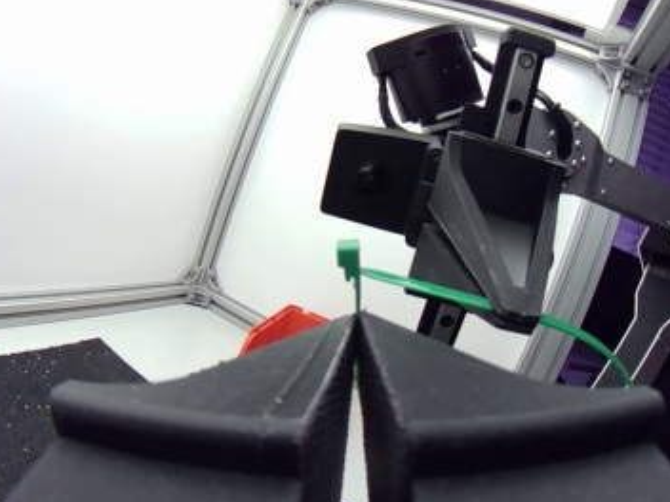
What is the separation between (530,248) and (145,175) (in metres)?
0.745

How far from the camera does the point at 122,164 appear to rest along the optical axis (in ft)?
2.207

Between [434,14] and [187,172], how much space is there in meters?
0.602

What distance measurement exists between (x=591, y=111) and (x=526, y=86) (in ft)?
2.296

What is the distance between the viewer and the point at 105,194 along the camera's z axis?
0.663 metres

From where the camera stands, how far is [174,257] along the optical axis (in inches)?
35.19

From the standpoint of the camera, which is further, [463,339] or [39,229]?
[463,339]

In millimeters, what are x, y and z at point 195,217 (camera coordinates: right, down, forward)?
(-306, -69, 908)

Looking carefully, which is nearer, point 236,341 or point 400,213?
point 400,213

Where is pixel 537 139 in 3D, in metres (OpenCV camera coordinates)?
(0.122, -0.066, 0.233)

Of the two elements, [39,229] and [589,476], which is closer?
[589,476]

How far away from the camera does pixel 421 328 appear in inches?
8.16

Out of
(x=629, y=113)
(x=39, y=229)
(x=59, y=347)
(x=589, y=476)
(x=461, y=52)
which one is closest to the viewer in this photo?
(x=589, y=476)

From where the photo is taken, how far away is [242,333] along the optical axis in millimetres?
882

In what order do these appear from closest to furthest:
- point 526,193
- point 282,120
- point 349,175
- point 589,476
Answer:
point 589,476 < point 526,193 < point 349,175 < point 282,120

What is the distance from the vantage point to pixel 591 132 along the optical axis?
0.811 ft

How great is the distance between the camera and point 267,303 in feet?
3.051

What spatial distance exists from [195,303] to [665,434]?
1346 mm

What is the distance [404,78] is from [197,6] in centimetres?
60.3

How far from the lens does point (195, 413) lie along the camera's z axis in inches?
1.63

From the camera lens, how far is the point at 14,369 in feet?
1.369

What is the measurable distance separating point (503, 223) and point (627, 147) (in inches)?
27.34

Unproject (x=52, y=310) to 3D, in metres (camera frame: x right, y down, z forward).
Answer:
(-0.460, 0.108, 0.592)
